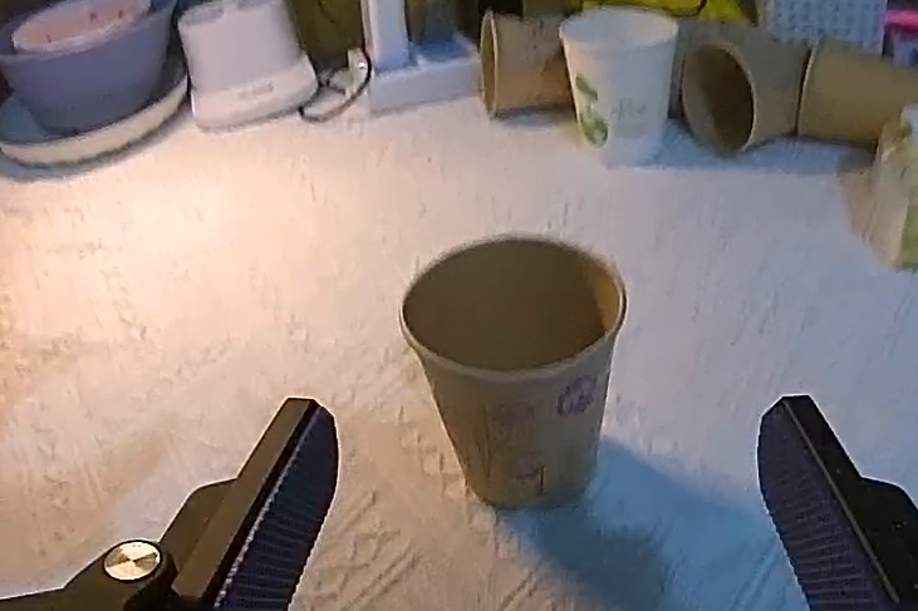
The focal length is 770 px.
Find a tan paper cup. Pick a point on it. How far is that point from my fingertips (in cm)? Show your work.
Where the fingertips would meet: pixel (553, 417), depth ≈ 12.9 cm
Tan paper cup: pixel (511, 325), depth ≈ 28.2 cm
Ahead = object depth - fingertip depth = 28.2 - 12.9 = 15.3 cm
Right of the fingertips ≈ -1.4 cm
Down from the fingertips ≈ 0.8 cm
Distance = √(ahead² + right² + down²) = √(15.3² + (-1.4)² + 0.8²) = 15.4 cm
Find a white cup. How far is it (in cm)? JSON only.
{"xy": [617, 48], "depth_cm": 43.4}
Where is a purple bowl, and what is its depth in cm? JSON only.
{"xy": [101, 82], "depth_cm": 49.5}
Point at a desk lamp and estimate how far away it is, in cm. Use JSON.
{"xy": [246, 64], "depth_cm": 57.1}
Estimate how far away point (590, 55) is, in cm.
44.2
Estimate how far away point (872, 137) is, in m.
0.460
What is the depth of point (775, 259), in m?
0.392
